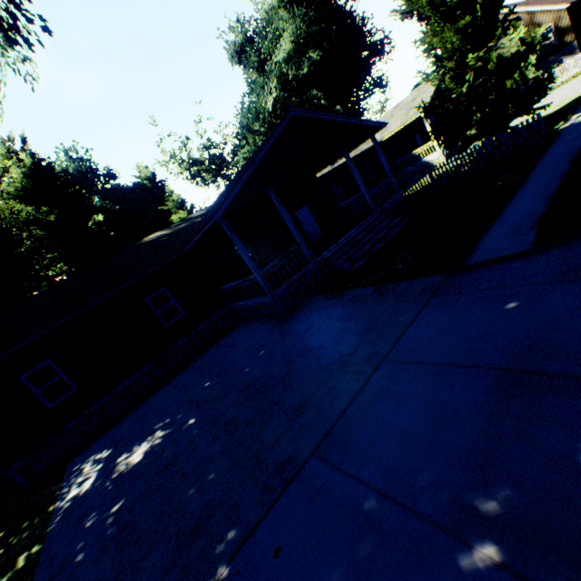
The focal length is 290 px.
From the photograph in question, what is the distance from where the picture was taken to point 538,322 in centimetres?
418

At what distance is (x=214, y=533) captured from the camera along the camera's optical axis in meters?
4.20

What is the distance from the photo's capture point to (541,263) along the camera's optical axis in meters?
5.32

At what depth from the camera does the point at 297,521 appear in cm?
362

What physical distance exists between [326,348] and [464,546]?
4855 millimetres

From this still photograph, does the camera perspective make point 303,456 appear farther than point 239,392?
No

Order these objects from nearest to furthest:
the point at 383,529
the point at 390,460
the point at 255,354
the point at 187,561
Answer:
1. the point at 383,529
2. the point at 390,460
3. the point at 187,561
4. the point at 255,354

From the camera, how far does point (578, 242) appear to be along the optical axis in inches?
207

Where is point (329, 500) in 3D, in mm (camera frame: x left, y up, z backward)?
(-490, -2608, -3605)

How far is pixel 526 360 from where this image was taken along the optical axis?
375 cm

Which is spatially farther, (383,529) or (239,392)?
(239,392)

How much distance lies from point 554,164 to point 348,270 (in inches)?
288

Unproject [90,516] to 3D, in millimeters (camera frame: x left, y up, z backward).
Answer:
(4506, -5078, -6539)

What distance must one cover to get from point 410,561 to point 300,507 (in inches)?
60.5

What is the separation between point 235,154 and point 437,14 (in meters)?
44.0

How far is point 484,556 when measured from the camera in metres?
2.38

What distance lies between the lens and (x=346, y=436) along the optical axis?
4387 millimetres

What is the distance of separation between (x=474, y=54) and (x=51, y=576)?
24.1m

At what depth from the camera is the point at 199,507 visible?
4.83m

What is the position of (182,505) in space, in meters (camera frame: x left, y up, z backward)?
(1.89, -3.78, -5.11)

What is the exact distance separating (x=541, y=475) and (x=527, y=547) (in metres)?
0.64

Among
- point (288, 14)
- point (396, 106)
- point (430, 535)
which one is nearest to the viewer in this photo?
point (430, 535)

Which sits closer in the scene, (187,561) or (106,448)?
(187,561)
